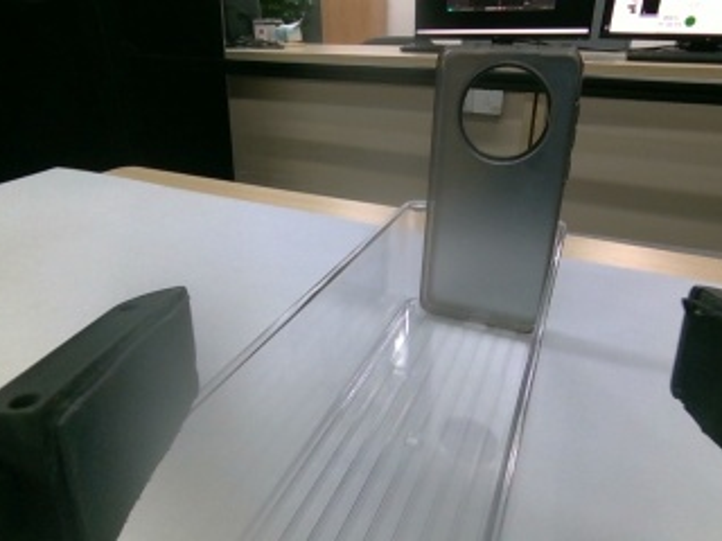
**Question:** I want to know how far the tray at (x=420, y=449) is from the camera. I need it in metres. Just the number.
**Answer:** 0.226

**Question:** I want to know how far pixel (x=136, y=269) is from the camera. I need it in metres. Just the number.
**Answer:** 0.402

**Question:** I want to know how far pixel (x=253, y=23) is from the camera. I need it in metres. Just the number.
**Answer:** 2.100

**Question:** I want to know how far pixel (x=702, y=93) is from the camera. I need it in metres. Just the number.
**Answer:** 0.862

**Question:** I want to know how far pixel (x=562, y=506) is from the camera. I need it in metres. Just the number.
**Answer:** 0.196

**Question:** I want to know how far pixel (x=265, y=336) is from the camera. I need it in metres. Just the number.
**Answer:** 0.185

